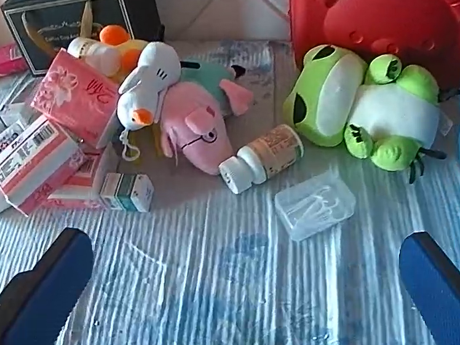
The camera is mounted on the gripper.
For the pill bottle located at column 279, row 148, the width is 5.0 cm.
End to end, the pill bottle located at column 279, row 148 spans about 10.9 cm.
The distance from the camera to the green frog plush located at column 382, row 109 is 45.4 cm.
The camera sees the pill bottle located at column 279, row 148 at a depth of 47.0 cm.
